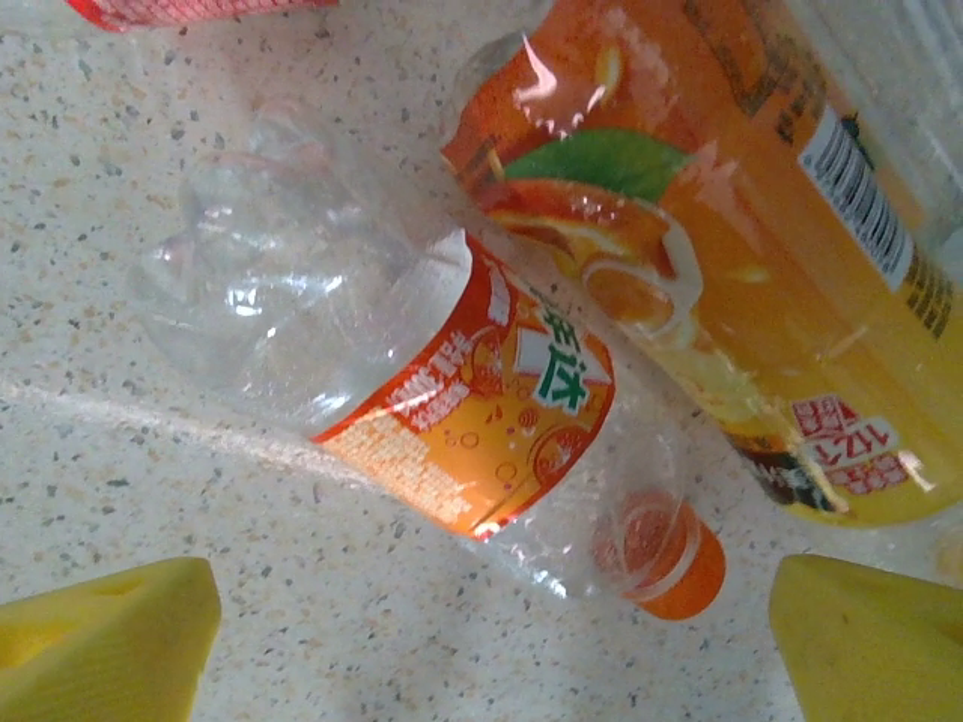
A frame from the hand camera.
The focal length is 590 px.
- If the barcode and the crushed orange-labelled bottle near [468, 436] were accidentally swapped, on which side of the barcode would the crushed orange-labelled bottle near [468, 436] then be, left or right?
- right
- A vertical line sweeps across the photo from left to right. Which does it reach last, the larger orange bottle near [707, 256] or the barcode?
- the barcode
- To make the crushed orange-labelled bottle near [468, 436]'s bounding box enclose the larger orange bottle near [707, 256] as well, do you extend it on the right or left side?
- right
